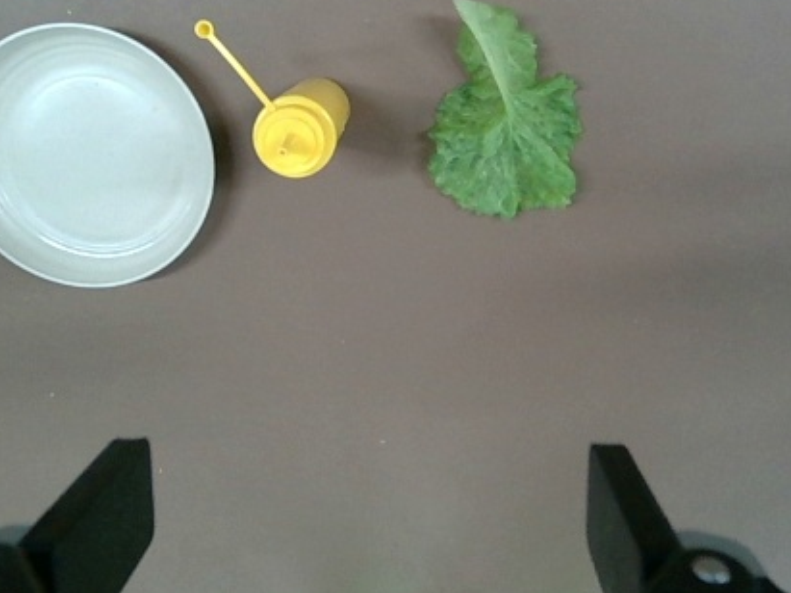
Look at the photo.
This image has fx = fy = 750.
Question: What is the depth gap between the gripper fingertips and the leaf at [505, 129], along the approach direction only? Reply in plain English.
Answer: Moving straight along its axis, the tool tip reaches the level of the leaf at [505, 129] after 38.8 centimetres.

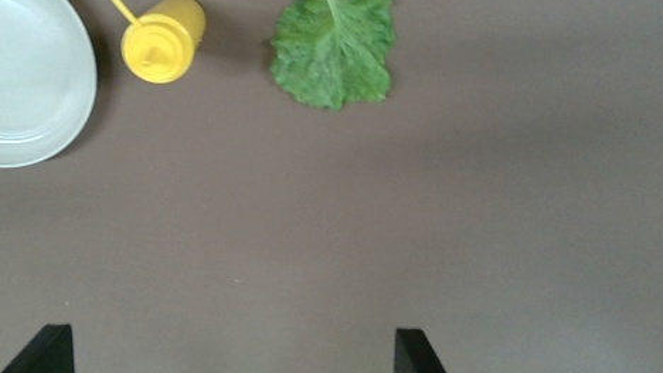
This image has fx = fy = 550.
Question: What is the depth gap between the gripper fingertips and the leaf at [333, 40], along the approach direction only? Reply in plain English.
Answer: Moving straight along its axis, the tool tip reaches the level of the leaf at [333, 40] after 33.7 centimetres.

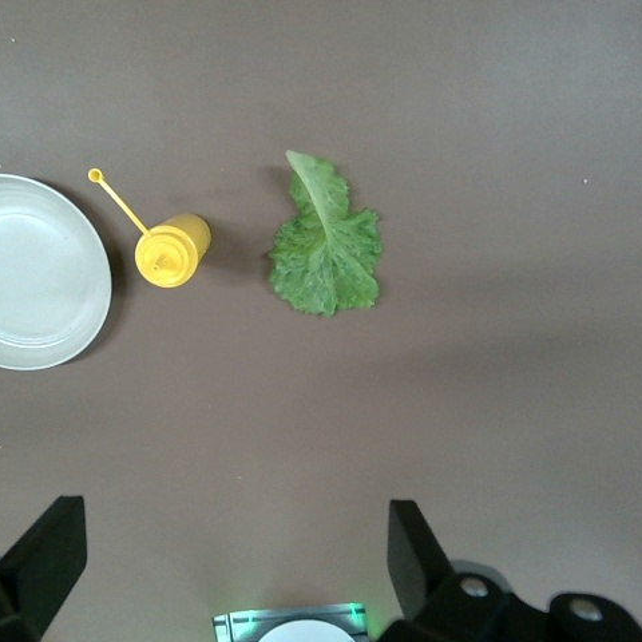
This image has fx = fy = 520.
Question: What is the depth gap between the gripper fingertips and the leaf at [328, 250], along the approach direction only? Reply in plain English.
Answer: Moving straight along its axis, the tool tip reaches the level of the leaf at [328, 250] after 35.6 centimetres.

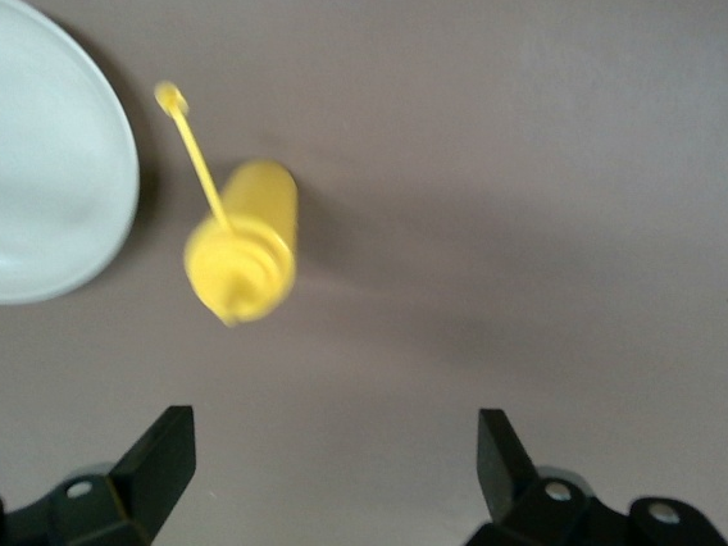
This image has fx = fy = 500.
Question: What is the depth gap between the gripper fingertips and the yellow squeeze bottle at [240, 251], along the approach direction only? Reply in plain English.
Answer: Moving straight along its axis, the tool tip reaches the level of the yellow squeeze bottle at [240, 251] after 5.9 centimetres.

